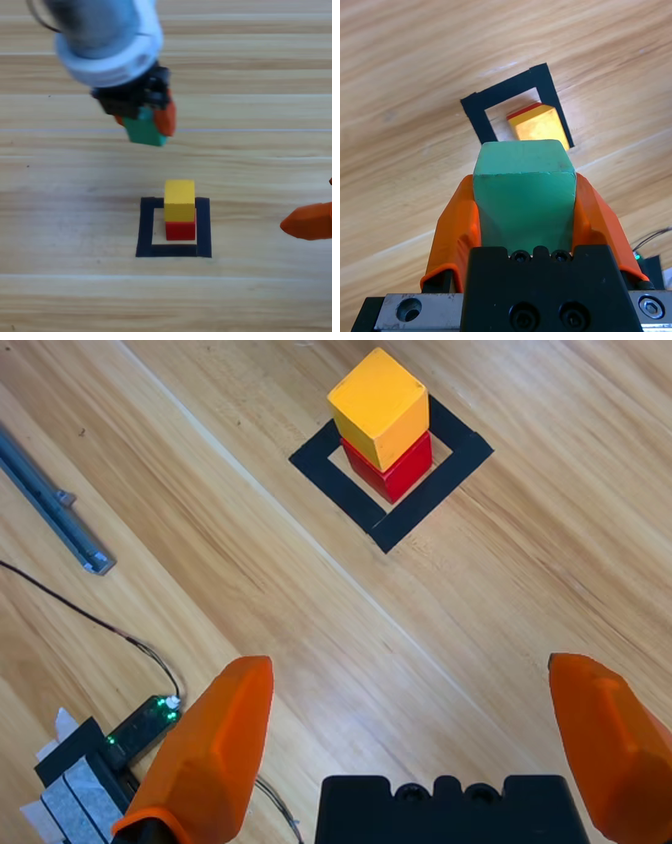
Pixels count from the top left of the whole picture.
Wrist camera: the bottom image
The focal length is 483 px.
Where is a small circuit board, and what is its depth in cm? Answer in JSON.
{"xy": [134, 725], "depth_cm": 32.1}
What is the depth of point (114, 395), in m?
0.37
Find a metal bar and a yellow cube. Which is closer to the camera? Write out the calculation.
Metal bar: at (49, 499), depth ≈ 34.6 cm
Yellow cube: at (378, 394), depth ≈ 25.5 cm
Compare the depths: 25.5 < 34.6
Answer: yellow cube
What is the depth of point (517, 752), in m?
0.30
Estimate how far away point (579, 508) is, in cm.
31.5
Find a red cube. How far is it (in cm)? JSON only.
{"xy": [396, 466], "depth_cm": 29.5}
